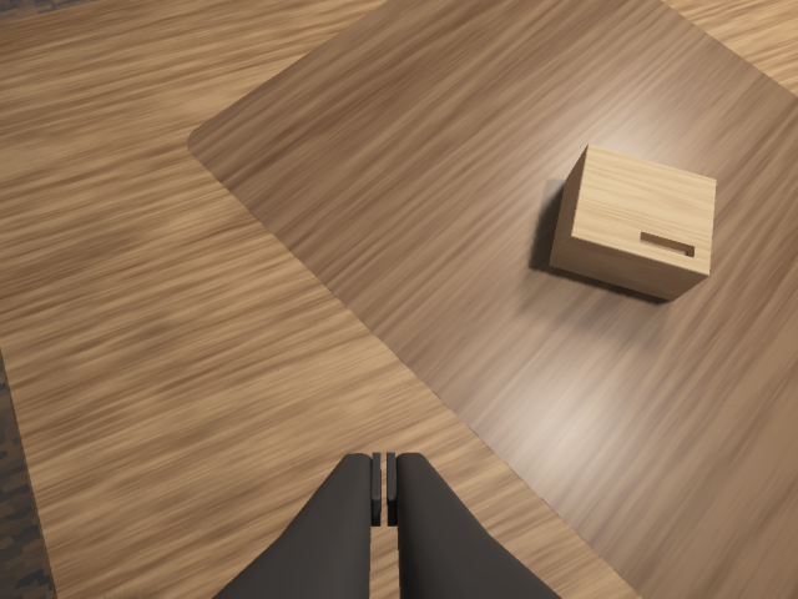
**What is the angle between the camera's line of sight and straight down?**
22°

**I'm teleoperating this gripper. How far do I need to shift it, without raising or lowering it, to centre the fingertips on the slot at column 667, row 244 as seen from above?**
19.6 centimeters

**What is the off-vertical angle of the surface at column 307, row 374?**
90°

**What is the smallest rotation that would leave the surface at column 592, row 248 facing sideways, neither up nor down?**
1°

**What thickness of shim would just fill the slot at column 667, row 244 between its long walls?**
0.7 centimeters

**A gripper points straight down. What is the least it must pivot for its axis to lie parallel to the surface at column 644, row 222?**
90°

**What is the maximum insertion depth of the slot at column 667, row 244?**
0.6 centimeters

